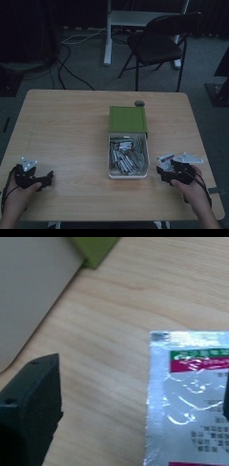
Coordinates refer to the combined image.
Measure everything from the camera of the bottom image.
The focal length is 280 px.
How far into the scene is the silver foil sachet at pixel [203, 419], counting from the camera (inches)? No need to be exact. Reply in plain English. The depth of the silver foil sachet at pixel [203, 419] is 5 in.
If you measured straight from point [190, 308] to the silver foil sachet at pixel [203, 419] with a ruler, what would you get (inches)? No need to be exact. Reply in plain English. A string stretched from point [190, 308] to the silver foil sachet at pixel [203, 419] would measure 3 in.
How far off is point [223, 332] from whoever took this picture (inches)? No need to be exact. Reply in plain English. From where the picture was taken, point [223, 332] is about 6 in away.
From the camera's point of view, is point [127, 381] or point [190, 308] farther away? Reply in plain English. As for point [190, 308] and point [127, 381], the farther away is point [190, 308].
